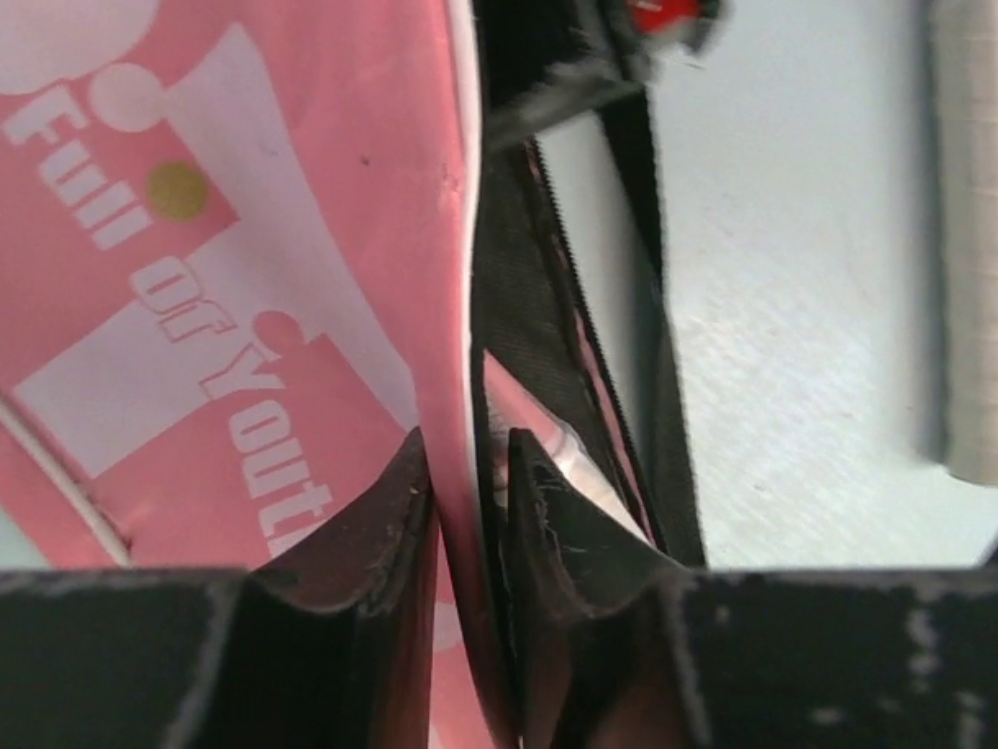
Query: On a centred gripper, which side is a bumper pad against the pink cover at [135, 154] least needed, left or right?
Result: right
Query: A stop to keep the racket handle from being dragged toward the gripper should go on which side of the racket handle, left or right, in the camera's view?
Result: left
